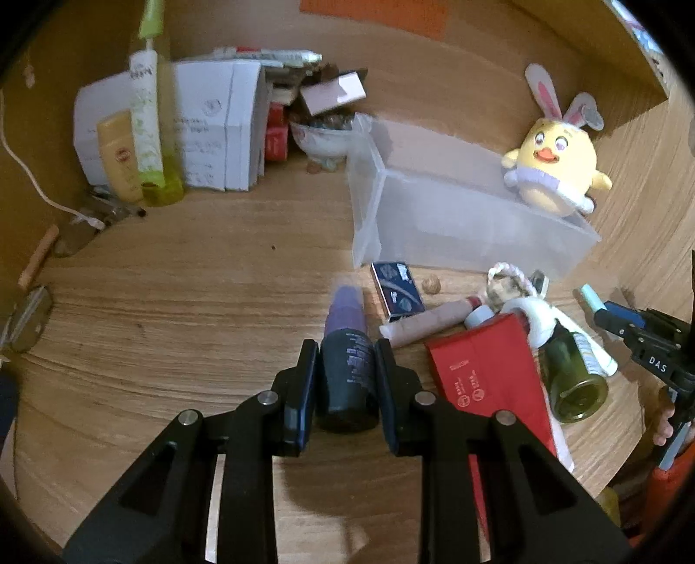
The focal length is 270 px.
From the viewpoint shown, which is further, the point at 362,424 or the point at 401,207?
the point at 401,207

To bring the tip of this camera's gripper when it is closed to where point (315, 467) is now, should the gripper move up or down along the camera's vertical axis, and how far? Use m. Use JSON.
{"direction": "down", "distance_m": 0.053}

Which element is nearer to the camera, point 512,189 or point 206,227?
point 206,227

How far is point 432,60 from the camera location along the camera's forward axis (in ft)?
0.930

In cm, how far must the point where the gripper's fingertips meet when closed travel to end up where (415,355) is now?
4.9

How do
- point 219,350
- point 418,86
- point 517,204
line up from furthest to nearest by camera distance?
point 418,86 → point 517,204 → point 219,350

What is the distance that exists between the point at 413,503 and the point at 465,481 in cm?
8.1

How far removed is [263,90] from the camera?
20.0cm

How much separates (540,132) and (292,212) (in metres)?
0.426

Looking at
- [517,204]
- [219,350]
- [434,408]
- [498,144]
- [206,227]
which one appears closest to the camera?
[434,408]

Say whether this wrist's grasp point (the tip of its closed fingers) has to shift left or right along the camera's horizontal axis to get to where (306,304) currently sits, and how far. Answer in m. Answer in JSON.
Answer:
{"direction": "left", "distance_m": 0.026}

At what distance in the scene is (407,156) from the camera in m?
0.285

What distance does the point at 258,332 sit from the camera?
14.8cm

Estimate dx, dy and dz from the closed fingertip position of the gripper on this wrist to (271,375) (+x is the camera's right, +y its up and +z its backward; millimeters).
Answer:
(-40, -16, -1)

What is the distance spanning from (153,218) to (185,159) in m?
0.070

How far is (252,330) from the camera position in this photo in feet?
0.486

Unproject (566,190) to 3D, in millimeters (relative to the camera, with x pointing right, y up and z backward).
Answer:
(325, 133, -278)

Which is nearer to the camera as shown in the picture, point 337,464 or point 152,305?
point 337,464

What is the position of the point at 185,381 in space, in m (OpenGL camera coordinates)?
(-0.088, -0.055, -0.118)

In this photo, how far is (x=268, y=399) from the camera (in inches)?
2.93

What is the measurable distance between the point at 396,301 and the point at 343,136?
0.677 feet

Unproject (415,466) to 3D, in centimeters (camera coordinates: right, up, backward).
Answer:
(3.4, -9.4, -10.7)

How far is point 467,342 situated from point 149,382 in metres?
0.176

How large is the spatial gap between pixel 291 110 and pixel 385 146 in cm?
12.3

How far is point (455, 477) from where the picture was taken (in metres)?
0.044

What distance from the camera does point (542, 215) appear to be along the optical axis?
0.166 m

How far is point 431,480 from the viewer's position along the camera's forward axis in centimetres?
4.5
